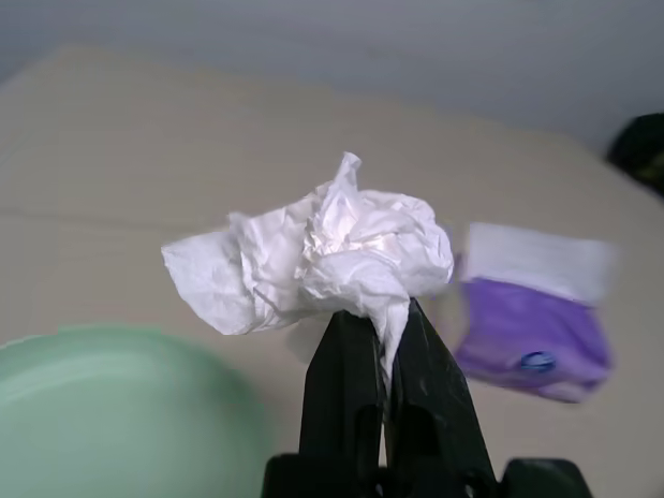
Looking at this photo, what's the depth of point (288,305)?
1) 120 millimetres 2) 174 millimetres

1)

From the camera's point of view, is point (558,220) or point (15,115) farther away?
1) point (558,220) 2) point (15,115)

1)

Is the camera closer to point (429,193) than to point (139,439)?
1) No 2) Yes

1)

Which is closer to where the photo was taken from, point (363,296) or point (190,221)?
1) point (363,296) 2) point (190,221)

1)

